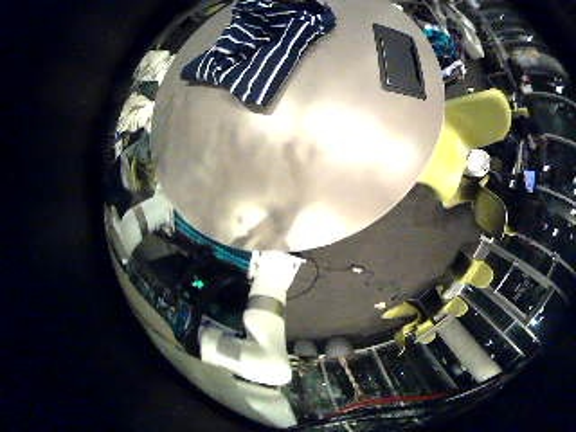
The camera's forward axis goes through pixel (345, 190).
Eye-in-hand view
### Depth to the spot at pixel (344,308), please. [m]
About 1.467 m.

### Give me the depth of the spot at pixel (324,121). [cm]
About 23.9 cm.

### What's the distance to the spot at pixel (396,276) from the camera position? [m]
About 1.503 m.

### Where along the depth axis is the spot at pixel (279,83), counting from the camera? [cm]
About 18.2 cm.

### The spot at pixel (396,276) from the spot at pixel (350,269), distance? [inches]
About 28.3 in.

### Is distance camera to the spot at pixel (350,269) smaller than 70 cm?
No.

